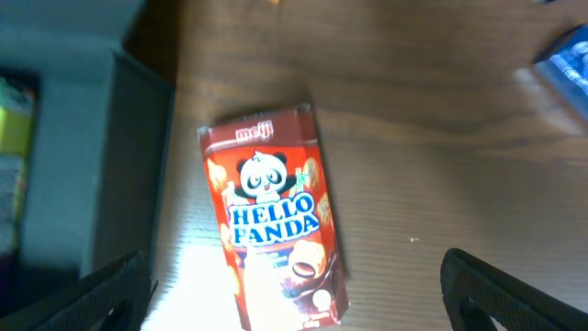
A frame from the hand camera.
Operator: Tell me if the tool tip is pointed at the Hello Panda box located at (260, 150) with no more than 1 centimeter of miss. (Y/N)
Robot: N
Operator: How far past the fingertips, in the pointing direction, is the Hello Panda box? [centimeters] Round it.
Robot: The axial distance from the jaws to the Hello Panda box is 10 centimeters.
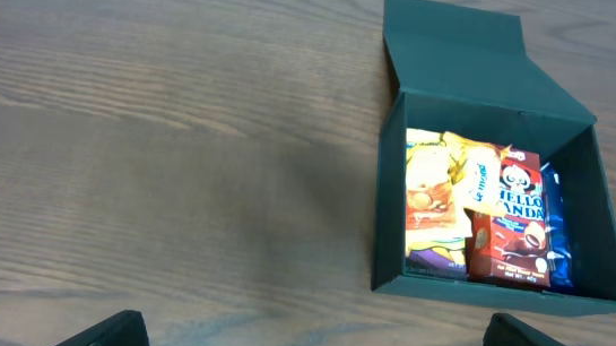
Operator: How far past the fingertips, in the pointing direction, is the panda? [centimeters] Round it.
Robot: The axial distance from the jaws to the panda is 27 centimeters.
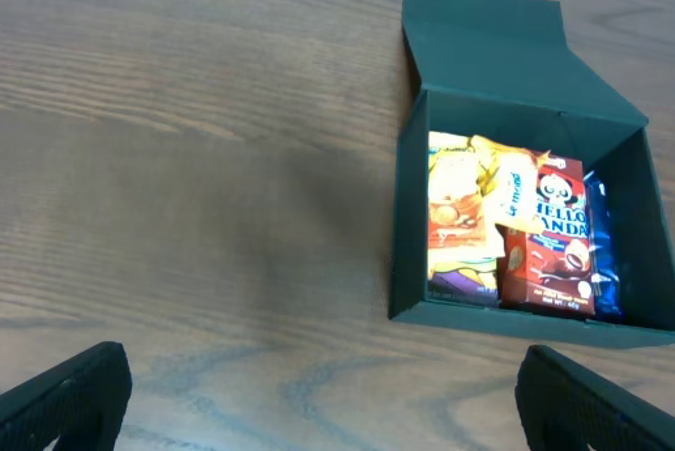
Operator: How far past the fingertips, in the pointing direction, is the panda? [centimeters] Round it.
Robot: The axial distance from the jaws to the panda is 27 centimeters.
